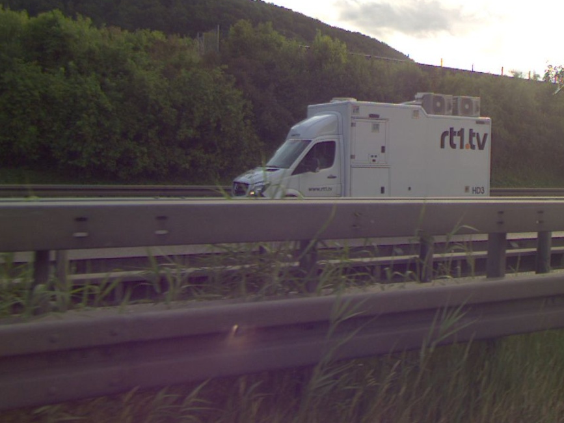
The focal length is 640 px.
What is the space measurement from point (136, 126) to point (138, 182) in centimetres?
380

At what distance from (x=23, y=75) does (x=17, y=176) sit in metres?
3.18

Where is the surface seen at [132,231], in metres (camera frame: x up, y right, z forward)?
(-0.08, -0.64, 2.89)

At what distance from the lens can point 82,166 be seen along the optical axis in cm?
2289

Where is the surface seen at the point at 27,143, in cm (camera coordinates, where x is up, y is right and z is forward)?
(219, -831, 2214)

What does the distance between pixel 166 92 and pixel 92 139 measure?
324 centimetres

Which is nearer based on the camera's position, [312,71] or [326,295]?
[326,295]

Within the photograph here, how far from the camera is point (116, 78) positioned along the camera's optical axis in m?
23.9

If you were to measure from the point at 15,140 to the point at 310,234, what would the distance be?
67.3 feet

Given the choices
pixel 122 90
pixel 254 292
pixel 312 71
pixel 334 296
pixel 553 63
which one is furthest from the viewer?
pixel 553 63

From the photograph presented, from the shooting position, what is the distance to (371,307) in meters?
3.12

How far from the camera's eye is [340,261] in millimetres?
3238

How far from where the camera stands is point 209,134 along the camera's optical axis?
24497mm

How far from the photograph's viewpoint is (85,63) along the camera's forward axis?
24383 mm

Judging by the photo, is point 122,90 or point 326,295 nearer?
point 326,295

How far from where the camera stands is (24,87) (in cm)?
2200

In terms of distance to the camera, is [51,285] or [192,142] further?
[192,142]

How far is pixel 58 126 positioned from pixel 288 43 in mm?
11146

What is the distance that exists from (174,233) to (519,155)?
17.0 metres

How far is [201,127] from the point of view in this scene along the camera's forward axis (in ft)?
80.1

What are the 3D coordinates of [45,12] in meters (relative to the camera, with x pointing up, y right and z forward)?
(7.23, -8.80, 24.83)

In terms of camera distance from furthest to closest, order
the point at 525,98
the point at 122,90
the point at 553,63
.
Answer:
the point at 553,63 > the point at 525,98 > the point at 122,90

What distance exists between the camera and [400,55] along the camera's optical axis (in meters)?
36.5
